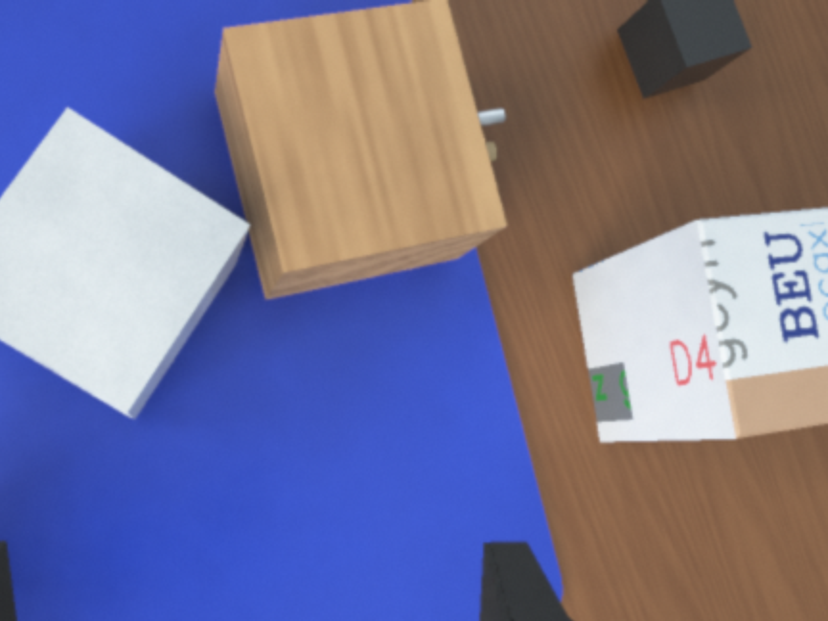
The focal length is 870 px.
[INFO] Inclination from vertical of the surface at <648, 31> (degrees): 0
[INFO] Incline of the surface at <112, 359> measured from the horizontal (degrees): 0
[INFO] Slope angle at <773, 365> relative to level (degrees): 0
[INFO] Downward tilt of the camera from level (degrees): 72
